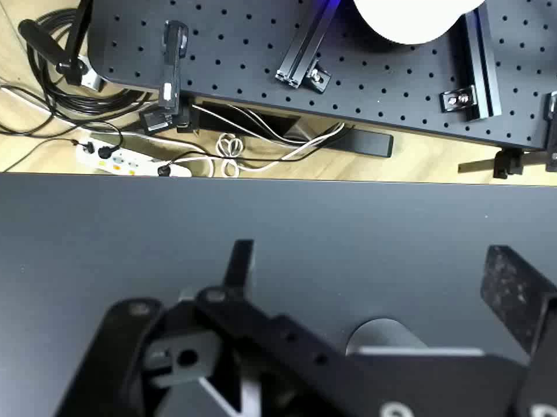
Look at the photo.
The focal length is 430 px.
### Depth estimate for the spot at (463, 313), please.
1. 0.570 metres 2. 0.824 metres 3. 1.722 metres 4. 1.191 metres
1. 0.570 metres

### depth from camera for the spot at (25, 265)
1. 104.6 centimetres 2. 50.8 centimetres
2. 50.8 centimetres

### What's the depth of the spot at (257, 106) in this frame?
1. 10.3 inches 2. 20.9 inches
2. 20.9 inches

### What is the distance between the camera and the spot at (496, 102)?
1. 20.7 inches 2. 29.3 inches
1. 20.7 inches

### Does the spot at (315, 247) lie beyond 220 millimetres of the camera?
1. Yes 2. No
1. Yes

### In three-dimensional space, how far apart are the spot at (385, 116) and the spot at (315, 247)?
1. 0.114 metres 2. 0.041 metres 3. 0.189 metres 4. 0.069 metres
3. 0.189 metres

